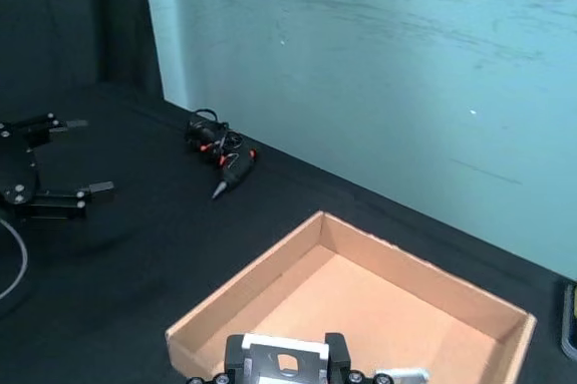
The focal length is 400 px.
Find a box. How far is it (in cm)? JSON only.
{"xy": [330, 277], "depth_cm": 38.3}
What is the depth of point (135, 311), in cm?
34.1
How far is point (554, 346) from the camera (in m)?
0.333
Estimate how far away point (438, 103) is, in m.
0.669
